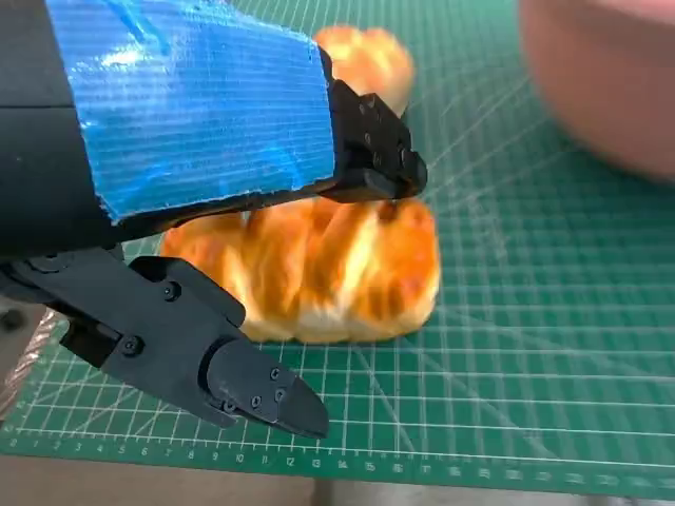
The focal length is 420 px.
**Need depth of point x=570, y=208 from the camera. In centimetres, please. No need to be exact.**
19 cm

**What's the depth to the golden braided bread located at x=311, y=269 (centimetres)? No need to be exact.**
14 cm

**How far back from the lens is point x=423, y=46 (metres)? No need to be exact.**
0.29 m

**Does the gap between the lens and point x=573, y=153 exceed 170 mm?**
Yes

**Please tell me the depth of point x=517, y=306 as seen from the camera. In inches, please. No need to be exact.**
7 in

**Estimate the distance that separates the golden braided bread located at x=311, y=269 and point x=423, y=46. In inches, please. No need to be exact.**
9 in

